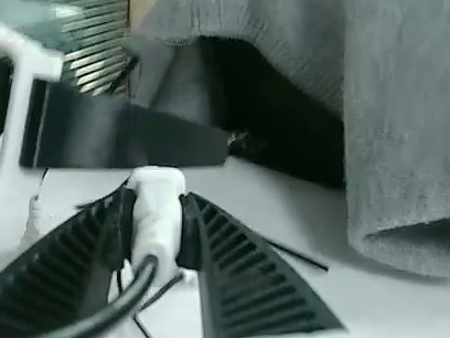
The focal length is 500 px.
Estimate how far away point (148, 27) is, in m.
0.502
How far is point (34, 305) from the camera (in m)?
0.090
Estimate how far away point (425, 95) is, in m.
0.340
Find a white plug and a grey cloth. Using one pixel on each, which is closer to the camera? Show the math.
White plug: at (159, 186), depth ≈ 13.0 cm
Grey cloth: at (394, 28), depth ≈ 35.1 cm
Compare the depths: 13.0 < 35.1
Answer: white plug
